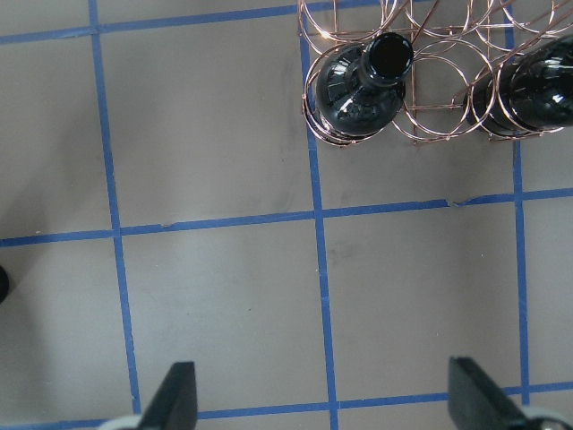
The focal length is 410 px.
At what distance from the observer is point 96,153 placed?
49.2 cm

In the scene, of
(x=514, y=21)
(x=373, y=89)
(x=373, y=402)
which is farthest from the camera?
(x=373, y=402)

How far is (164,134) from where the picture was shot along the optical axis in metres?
0.49

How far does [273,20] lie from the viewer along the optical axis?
0.48 m

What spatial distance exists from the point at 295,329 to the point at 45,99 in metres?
0.41

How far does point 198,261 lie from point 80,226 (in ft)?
0.49

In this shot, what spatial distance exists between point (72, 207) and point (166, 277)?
0.14 meters

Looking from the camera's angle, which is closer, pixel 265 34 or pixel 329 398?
pixel 265 34

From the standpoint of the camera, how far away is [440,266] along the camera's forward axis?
0.50 metres

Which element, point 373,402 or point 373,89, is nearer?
point 373,89

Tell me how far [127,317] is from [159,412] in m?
0.44

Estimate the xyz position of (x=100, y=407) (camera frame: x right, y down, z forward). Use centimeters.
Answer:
(-24.0, 24.5, 51.8)

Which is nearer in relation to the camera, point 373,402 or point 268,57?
point 268,57

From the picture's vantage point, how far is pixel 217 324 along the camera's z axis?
1.663 ft

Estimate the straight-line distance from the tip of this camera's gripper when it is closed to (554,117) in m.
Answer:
0.30

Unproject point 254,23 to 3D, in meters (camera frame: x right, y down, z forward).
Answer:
(-0.043, -0.218, 0.477)

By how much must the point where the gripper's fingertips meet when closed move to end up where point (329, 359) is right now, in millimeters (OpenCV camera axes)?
(36, 121, 348)

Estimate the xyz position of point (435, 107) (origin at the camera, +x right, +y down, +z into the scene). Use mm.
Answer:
(167, -121, 479)

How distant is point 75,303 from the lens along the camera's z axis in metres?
0.51

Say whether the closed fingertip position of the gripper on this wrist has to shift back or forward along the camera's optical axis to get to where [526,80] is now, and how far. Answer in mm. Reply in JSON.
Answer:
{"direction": "forward", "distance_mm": 183}

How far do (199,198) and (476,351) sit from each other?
0.39 metres

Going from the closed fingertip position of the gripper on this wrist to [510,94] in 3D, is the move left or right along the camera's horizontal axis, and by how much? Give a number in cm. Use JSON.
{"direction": "right", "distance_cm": 18.4}

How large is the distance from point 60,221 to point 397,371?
0.45 meters

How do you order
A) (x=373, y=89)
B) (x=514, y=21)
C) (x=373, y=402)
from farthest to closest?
(x=373, y=402)
(x=514, y=21)
(x=373, y=89)

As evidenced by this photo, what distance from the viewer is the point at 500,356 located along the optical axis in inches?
19.86

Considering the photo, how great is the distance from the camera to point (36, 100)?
0.49m

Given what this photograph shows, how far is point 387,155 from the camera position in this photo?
48.7 cm
